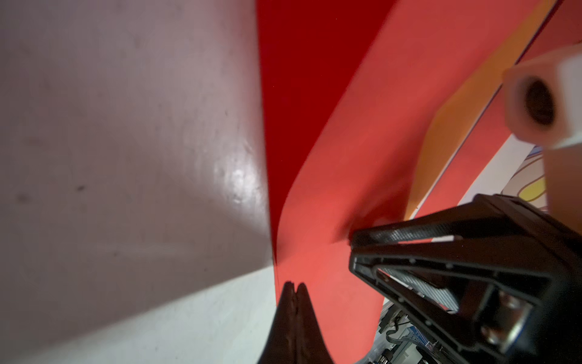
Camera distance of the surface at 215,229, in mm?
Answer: 74 mm.
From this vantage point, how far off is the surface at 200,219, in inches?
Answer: 2.7 in.
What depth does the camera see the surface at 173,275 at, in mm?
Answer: 74 mm.
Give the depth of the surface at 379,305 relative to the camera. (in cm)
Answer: 20.4 cm.
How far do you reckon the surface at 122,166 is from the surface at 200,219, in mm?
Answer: 27 mm.
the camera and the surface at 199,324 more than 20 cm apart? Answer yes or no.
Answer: No.
